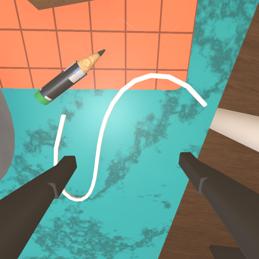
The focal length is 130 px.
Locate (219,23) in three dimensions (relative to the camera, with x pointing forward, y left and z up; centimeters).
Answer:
(14.5, -10.3, 12.1)

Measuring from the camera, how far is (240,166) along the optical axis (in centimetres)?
123.3

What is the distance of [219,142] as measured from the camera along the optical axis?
45.16 inches

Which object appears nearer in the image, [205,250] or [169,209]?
[169,209]

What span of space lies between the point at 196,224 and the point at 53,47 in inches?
77.69

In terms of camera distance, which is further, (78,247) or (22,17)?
(78,247)

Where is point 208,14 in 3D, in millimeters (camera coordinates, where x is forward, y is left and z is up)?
(142, -88, 129)

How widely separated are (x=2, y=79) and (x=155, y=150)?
8.68 inches

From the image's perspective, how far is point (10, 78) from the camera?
156 millimetres

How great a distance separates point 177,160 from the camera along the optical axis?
20.0cm

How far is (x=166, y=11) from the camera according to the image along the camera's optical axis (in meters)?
0.138

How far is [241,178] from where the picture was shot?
1.278 m

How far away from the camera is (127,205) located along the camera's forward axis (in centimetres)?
22.6

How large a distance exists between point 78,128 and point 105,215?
0.171 m

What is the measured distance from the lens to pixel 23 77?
0.156 m

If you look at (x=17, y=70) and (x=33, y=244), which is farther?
(x=33, y=244)

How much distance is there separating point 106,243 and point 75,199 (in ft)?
0.436
